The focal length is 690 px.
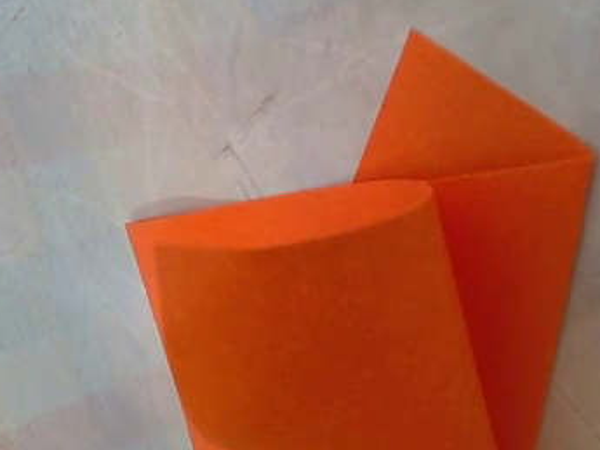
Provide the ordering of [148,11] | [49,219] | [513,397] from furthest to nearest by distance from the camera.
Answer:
1. [49,219]
2. [148,11]
3. [513,397]

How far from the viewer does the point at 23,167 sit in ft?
0.427

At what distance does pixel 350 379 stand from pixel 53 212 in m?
0.071

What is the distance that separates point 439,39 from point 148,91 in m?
0.047

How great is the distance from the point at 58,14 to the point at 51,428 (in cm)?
9.9

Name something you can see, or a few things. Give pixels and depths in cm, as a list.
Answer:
- paper [329,370]: 8.3 cm

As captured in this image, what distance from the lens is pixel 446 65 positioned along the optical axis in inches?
2.46

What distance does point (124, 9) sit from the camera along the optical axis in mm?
95

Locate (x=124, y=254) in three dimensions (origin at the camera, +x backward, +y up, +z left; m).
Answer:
(-0.113, -0.005, 0.028)

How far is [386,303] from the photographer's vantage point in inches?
2.89

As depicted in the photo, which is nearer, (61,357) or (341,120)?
(341,120)

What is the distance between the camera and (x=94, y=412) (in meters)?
0.141

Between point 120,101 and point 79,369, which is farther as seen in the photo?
point 79,369

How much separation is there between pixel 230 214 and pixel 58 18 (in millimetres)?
42

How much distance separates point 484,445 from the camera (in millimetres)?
69

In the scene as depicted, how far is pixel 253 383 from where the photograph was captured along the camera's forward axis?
0.318ft

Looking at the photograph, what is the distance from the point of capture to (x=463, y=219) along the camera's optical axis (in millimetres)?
64

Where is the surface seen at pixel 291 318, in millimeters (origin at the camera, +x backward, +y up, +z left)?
(-87, -12, 1)
